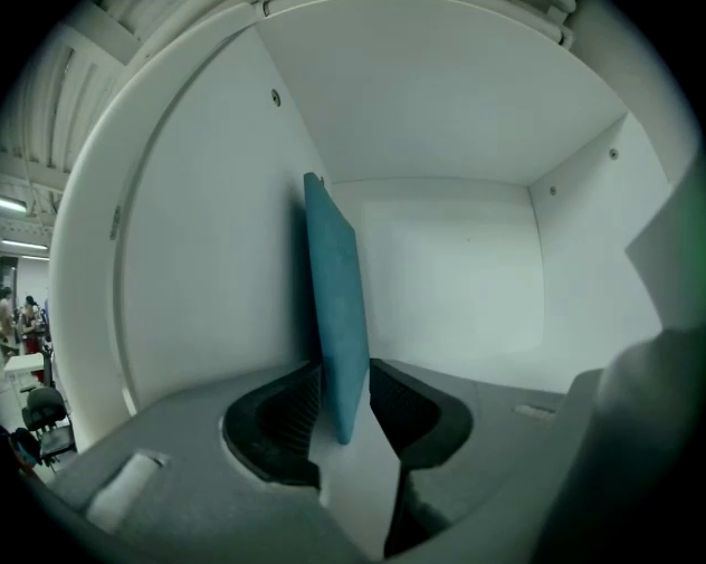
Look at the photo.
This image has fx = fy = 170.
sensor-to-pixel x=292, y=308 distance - 4.8 in
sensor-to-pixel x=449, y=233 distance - 9.3 in
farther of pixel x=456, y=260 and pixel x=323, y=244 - Pixel x=456, y=260
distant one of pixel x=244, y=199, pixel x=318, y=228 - Pixel x=318, y=228
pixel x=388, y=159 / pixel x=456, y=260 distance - 7.1 in
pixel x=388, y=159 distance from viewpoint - 8.0 in
